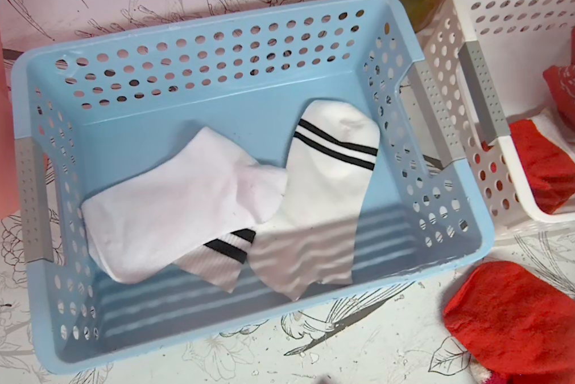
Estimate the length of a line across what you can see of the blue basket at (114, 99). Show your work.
Actual span ≈ 29.2 cm
Opposite edges: (22, 218), (443, 108)
Span in the image = sqrt((443 - 22)^2 + (218 - 108)^2) = 435 px
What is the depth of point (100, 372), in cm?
29.1
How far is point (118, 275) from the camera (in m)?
0.29
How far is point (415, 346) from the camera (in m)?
0.32
